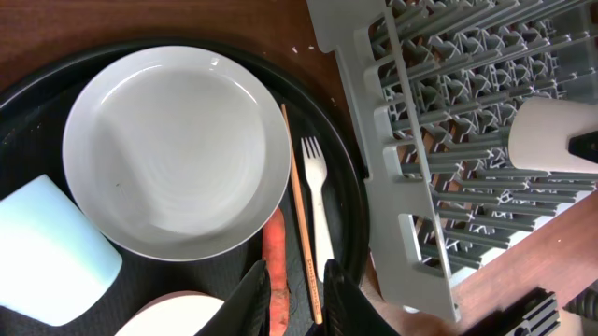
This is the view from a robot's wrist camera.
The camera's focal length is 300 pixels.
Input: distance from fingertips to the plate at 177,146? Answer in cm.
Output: 21.9
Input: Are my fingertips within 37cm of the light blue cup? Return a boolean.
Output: True
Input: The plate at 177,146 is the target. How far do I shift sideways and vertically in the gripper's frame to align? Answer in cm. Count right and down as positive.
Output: [-11.1, 3.1]
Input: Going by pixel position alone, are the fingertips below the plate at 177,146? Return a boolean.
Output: True
